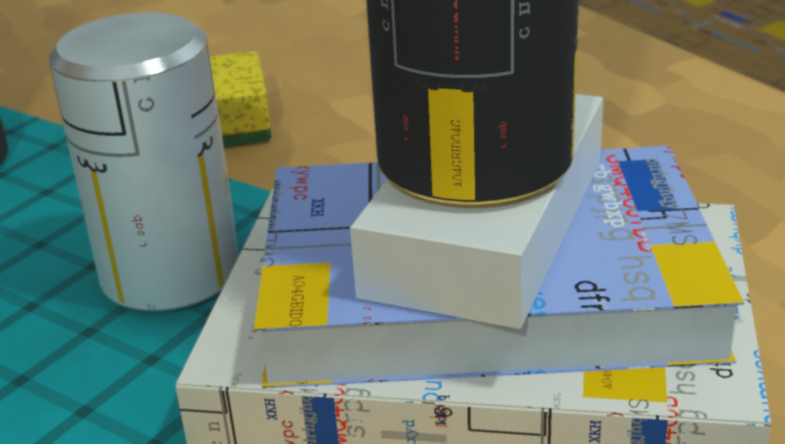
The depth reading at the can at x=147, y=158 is 18.7 in.
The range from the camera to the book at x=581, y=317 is 16.1 in.
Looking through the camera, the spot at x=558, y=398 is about 16.1 in away.
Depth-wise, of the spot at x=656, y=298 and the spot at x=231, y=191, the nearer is the spot at x=656, y=298.
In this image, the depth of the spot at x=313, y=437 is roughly 16.9 in.
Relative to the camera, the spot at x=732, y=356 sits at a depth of 16.6 in.
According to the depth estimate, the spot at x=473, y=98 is 15.0 in from the camera.
